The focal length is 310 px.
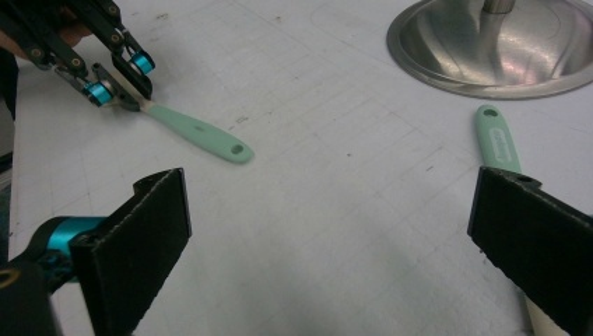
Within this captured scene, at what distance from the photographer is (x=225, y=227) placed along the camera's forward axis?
0.536ft

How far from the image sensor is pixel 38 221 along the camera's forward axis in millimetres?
191

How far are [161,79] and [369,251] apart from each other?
236mm

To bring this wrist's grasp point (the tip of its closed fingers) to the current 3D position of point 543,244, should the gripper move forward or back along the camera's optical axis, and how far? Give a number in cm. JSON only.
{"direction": "back", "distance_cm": 4.4}

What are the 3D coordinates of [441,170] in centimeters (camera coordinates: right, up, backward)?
(7.7, -0.1, -16.1)

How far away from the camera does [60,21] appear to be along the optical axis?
225 millimetres

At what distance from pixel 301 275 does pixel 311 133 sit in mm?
91

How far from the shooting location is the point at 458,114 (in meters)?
0.183

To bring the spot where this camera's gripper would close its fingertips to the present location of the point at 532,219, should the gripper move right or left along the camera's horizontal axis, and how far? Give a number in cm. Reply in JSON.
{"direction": "right", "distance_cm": 4.6}

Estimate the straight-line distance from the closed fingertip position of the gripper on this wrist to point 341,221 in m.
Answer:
0.047

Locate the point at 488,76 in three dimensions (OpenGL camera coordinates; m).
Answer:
(0.123, 0.058, -0.193)

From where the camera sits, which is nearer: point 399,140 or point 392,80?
point 399,140

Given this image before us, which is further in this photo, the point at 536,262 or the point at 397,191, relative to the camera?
the point at 397,191

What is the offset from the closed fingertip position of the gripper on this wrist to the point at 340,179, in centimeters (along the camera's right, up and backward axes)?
(1.5, 0.0, -5.7)

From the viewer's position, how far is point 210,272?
0.149m

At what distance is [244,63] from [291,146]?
0.372 ft

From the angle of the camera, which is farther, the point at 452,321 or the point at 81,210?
the point at 81,210

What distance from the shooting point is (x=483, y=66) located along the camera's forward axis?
19.8 centimetres

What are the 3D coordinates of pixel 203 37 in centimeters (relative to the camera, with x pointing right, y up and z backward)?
(-9.5, 13.3, -30.9)

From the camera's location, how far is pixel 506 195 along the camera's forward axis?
77 millimetres

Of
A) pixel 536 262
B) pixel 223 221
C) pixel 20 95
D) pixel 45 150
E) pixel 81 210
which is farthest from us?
pixel 20 95

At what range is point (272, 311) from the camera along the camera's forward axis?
0.434 ft

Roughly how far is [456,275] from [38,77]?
41.8cm

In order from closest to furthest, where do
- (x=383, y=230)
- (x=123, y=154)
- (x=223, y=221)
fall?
(x=383, y=230) → (x=223, y=221) → (x=123, y=154)

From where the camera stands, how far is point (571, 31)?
0.654 ft

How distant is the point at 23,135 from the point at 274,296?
269 mm

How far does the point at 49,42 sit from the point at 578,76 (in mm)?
334
